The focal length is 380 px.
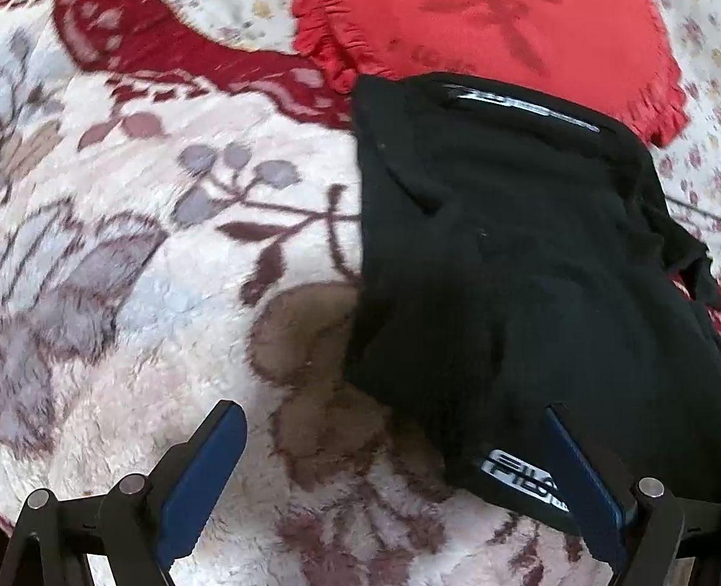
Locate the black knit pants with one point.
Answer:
[525,289]

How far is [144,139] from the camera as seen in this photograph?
21.2 centimetres

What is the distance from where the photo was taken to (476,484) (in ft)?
0.43

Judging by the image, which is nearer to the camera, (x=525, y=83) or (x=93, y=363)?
(x=93, y=363)

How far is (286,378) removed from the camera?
154mm

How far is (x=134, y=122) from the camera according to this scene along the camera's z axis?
224 mm

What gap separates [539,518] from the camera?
133 mm

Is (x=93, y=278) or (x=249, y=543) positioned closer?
(x=249, y=543)

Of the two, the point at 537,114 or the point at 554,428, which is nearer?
the point at 554,428

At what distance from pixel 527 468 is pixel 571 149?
28.4 centimetres

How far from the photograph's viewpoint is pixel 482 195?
0.24 m

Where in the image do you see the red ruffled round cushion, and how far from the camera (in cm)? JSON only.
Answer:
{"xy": [488, 11], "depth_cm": 24.0}

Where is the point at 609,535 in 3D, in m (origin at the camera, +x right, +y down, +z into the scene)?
(0.052, 0.051, 0.055)

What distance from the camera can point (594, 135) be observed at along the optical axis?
0.907 ft

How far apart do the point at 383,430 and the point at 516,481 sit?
61 mm

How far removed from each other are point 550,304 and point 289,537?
159 millimetres

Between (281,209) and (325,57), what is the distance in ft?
0.67

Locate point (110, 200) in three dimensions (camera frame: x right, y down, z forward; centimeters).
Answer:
(-13.8, -5.2, 17.2)

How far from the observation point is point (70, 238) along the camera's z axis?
15.5 cm
